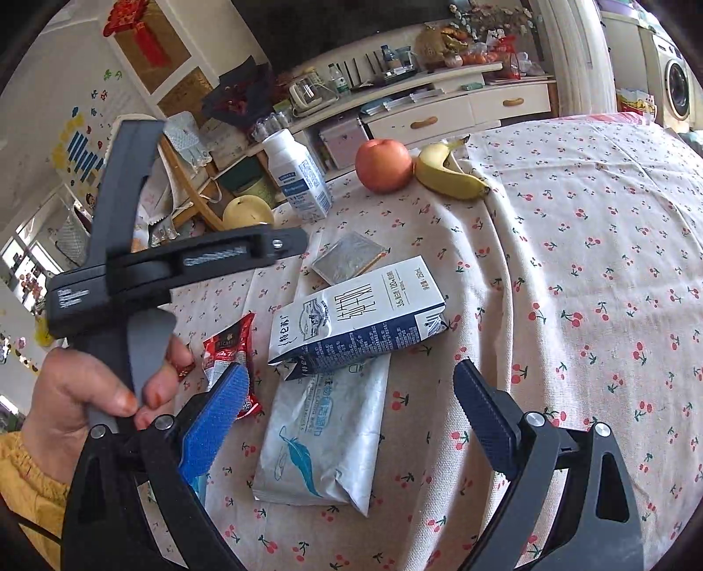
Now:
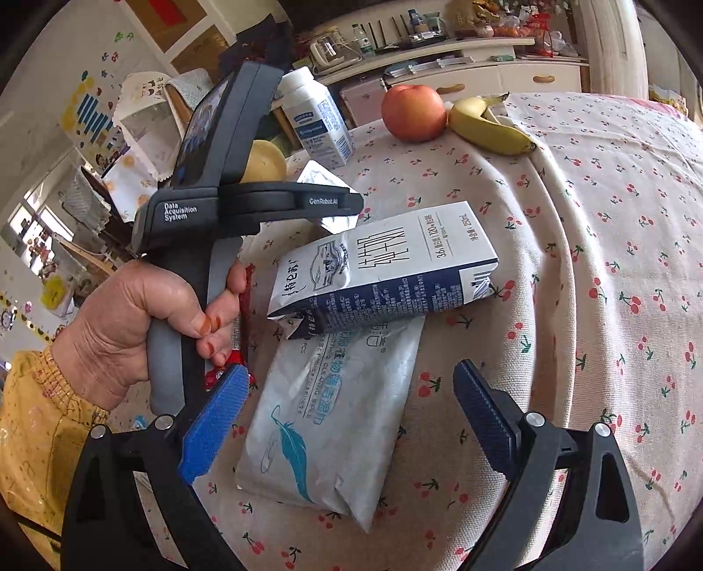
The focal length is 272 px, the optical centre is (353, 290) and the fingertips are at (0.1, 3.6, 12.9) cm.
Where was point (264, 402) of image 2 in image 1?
[272, 425]
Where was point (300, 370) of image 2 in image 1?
[299, 398]
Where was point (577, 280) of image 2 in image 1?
[517, 308]
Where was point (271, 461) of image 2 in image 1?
[282, 469]
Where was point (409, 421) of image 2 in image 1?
[386, 429]
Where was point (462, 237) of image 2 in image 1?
[416, 288]
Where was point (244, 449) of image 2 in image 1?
[258, 465]
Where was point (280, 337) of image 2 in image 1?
[279, 375]
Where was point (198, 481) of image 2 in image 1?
[214, 494]
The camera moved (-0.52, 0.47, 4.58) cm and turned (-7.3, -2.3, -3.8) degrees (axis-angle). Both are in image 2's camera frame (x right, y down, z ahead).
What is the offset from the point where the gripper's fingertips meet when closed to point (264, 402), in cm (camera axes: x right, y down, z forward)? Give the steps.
In image 1: (272, 425)
Lens distortion: too large to triangulate
Estimated depth ≈ 15.2 cm
Right of the camera ≈ -5.5 cm
Down from the camera ≈ 6.9 cm
From the fingertips = (right, down, depth) − fingertips = (-5.5, 6.9, 15.2) − (0.1, 3.6, 12.9) = (-5.6, 3.3, 2.3) cm
Between the fingers? no
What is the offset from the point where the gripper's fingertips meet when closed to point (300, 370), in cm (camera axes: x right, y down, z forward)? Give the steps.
In image 1: (299, 398)
Lens distortion: too large to triangulate
Estimated depth ≈ 15.6 cm
Right of the camera ≈ -3.2 cm
Down from the camera ≈ 4.8 cm
From the fingertips = (right, down, depth) − fingertips = (-3.2, 4.8, 15.6) − (0.1, 3.6, 12.9) = (-3.3, 1.2, 2.7) cm
Between the fingers? no
